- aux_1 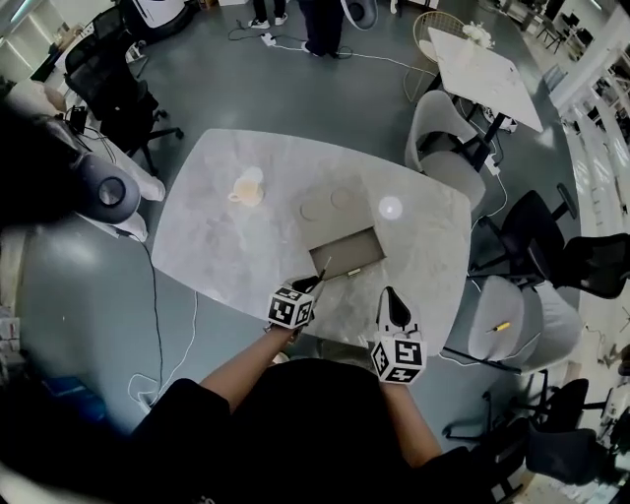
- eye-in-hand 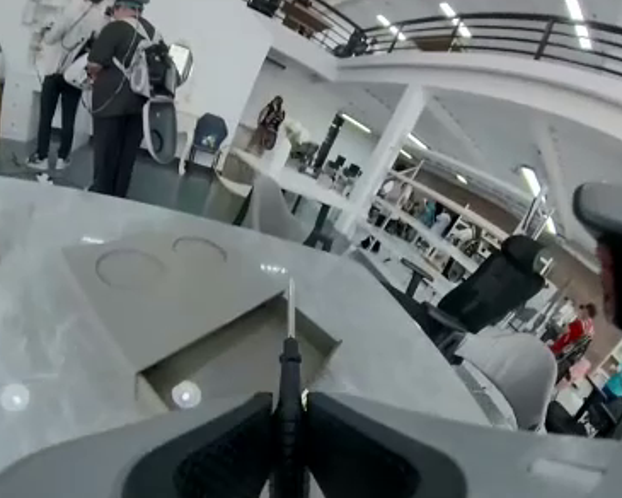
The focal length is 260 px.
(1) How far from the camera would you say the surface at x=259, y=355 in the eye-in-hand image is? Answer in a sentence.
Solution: The z-distance from the camera to the surface at x=259, y=355 in the eye-in-hand image is 0.3 m.
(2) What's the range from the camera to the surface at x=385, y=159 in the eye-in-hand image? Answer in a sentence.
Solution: The surface at x=385, y=159 in the eye-in-hand image sits 3.6 m from the camera.
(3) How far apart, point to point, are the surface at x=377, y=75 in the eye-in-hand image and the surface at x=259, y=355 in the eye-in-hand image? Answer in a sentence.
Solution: A straight line from the surface at x=377, y=75 in the eye-in-hand image to the surface at x=259, y=355 in the eye-in-hand image would be 4.8 m long.
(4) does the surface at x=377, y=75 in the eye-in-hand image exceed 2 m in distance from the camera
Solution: yes
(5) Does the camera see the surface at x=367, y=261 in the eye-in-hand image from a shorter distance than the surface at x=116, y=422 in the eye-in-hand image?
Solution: no
